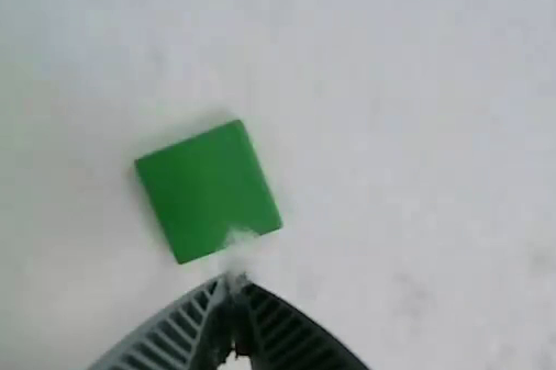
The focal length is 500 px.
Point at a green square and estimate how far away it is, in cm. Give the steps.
Position in the image: (208, 191)
Edge pixels: (154, 215), (262, 171)
Span in the image = √((262 - 154)² + (215 - 171)²) = 117 px
Real span ≈ 3.8 cm
Distance from the camera = focal length × real span / span in the image = 500 × 3.8 / 117 = 16.2 cm
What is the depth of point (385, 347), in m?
0.166
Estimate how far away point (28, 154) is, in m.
0.159
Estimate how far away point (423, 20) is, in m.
0.150
